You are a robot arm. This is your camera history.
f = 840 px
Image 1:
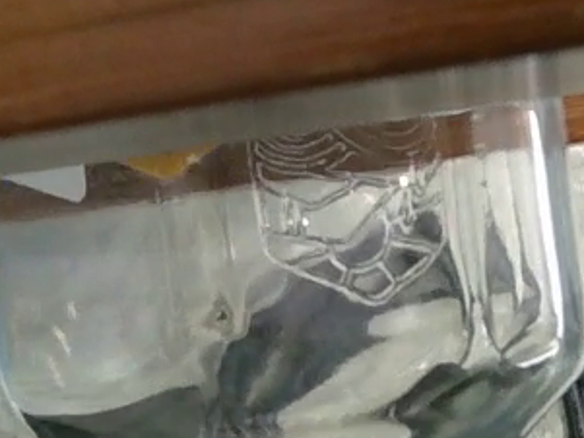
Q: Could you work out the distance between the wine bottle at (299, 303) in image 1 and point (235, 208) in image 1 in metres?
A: 0.011
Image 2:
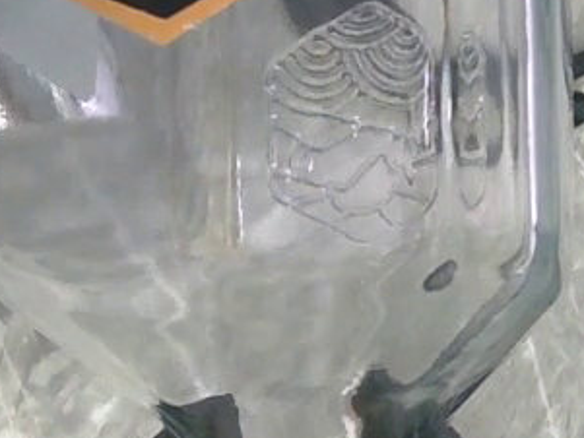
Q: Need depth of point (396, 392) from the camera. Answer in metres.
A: 0.110
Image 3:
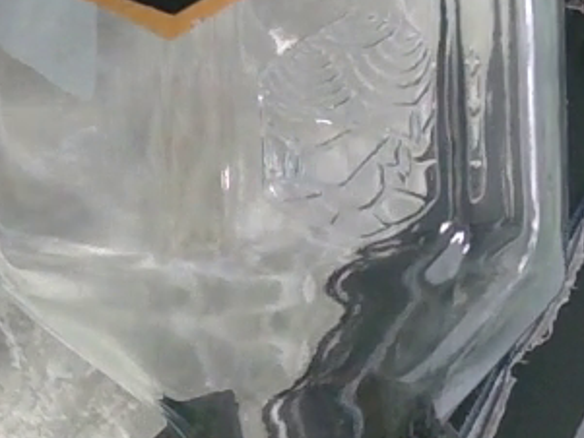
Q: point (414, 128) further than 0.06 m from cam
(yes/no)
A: yes
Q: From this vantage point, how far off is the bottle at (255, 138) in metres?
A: 0.109
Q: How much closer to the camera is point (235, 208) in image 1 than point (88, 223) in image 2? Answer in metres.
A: 0.023
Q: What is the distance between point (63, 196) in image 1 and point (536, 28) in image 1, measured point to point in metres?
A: 0.063
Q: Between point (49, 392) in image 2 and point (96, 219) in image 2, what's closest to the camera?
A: point (96, 219) in image 2
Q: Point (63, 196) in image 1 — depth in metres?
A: 0.087
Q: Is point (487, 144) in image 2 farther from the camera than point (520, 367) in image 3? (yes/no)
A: no
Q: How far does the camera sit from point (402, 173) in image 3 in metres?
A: 0.110
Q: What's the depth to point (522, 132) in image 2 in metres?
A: 0.113
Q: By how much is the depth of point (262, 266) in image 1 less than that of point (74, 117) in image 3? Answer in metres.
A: 0.027
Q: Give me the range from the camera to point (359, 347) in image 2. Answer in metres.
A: 0.108
